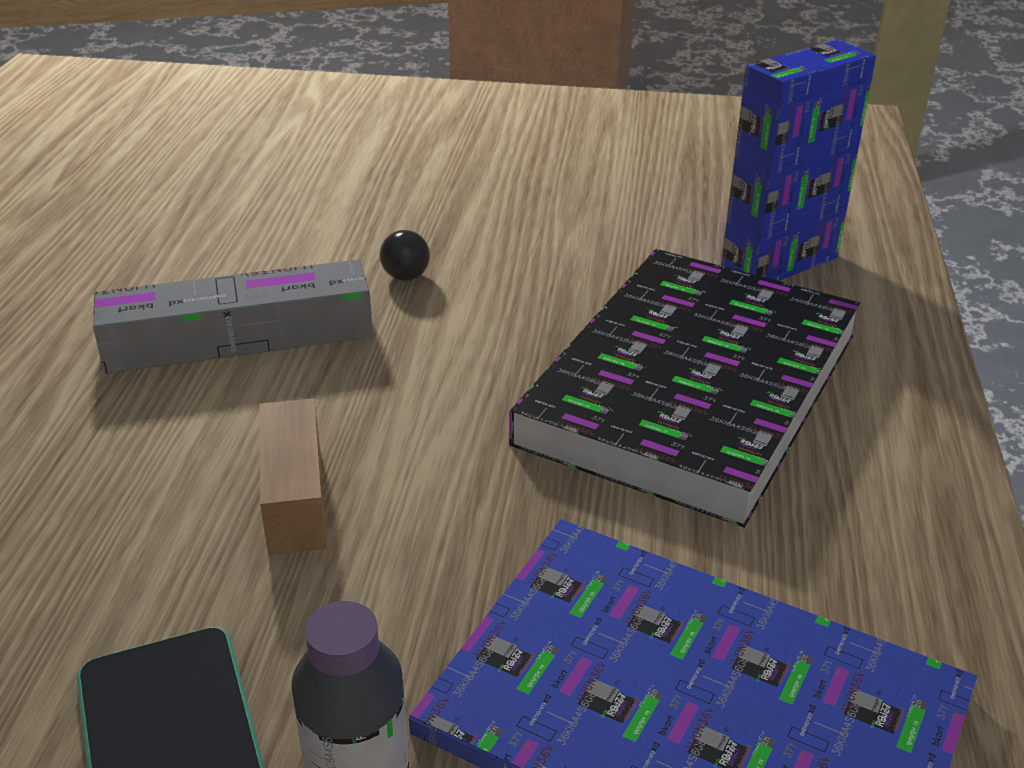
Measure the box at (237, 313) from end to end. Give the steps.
Real span ~ 18.6 cm
Edge pixels: (94, 333), (369, 296)
Span in pixels = sqrt((369 - 94)**2 + (333 - 296)**2) = 277 px
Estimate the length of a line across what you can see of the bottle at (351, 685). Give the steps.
Real span ~ 4.6 cm
Edge pixels: (292, 690), (402, 682)
Span in pixels = sqrt((402 - 292)**2 + (690 - 682)**2) = 110 px
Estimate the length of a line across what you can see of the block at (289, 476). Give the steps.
Real span ~ 3.4 cm
Edge pixels: (260, 478), (321, 474)
Span in pixels = sqrt((321 - 260)**2 + (478 - 474)**2) = 61 px
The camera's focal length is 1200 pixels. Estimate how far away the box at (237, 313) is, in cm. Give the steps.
Depth = focal length * real span / span in pixels = 1200 * 18.6 / 277 = 80.6 cm
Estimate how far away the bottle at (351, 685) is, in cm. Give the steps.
Depth = focal length * real span / span in pixels = 1200 * 4.6 / 110 = 50.2 cm
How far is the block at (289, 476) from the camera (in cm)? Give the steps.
Depth = focal length * real span / span in pixels = 1200 * 3.4 / 61 = 66.9 cm
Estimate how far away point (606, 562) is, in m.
0.662
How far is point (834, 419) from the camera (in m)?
0.789
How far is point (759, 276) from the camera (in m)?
0.879
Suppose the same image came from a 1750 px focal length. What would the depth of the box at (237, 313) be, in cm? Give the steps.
Depth = focal length * real span / span in pixels = 1750 * 18.6 / 277 = 117.5 cm
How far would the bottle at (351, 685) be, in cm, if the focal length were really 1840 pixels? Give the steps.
Depth = focal length * real span / span in pixels = 1840 * 4.6 / 110 = 76.9 cm
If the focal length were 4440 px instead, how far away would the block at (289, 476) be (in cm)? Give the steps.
Depth = focal length * real span / span in pixels = 4440 * 3.4 / 61 = 247.5 cm
